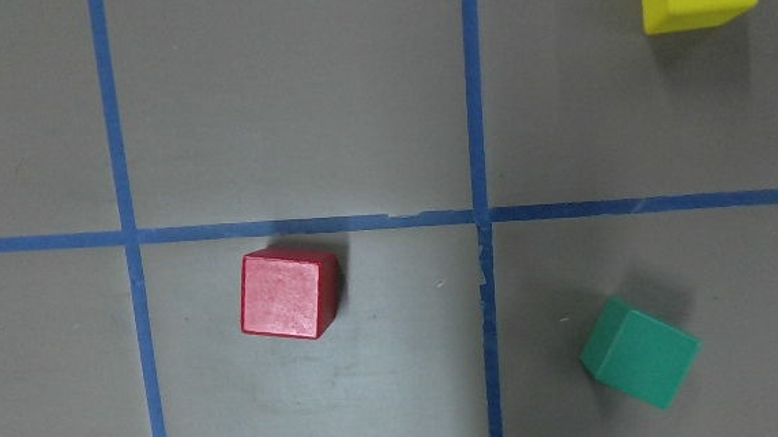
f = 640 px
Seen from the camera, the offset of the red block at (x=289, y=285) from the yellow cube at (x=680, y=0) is 8.8in left, 6.2in down and 1.4in forward.
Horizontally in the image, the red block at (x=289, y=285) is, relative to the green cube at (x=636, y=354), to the left.
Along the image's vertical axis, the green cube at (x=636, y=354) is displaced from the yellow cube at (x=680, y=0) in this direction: down.
